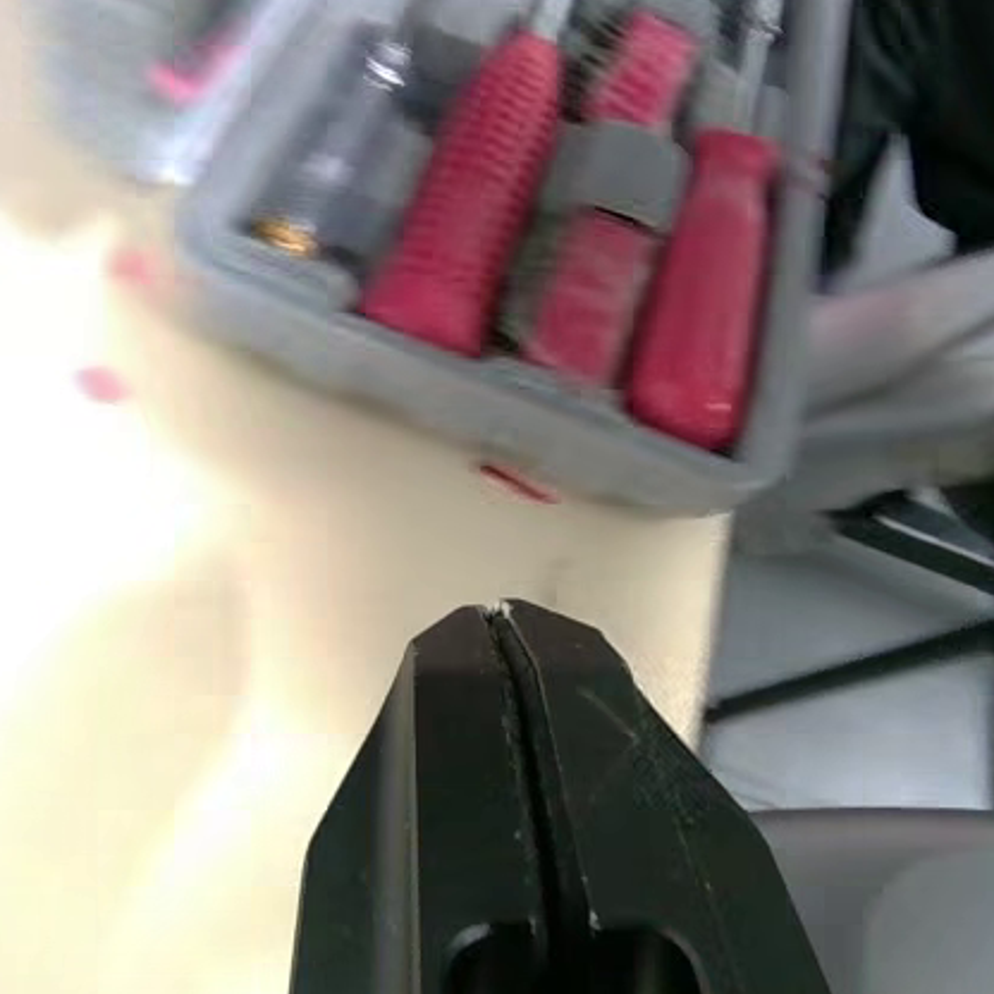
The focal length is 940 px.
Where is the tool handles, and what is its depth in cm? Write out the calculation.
Location: (476, 197)
Endpoints: (425, 167), (528, 205)
Apparent size = √((528 - 425)² + (205 - 167)²) = 110 px
Actual size ≈ 2.2 cm
Distance = focal length · actual size / apparent size = 940 · 2.2 / 110 = 18.8 cm
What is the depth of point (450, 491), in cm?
16.5
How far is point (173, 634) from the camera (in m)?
0.143
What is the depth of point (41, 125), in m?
0.175
